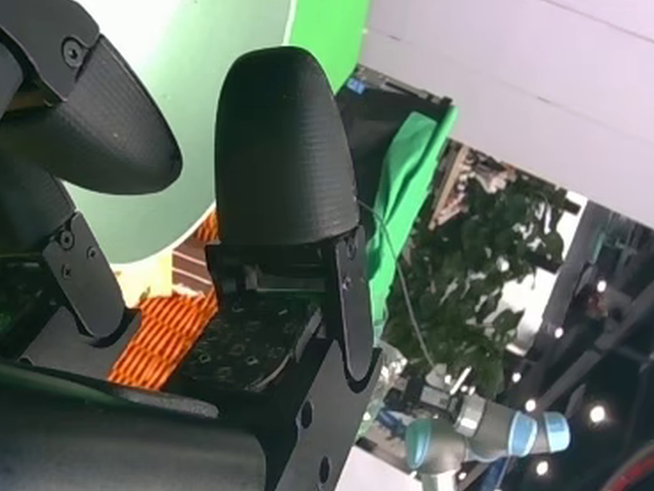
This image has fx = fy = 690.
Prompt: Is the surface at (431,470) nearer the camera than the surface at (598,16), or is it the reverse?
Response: The surface at (431,470).

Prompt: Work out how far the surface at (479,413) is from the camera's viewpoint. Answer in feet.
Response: 3.9 feet.

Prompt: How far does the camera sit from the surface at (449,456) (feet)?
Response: 4.9 feet.

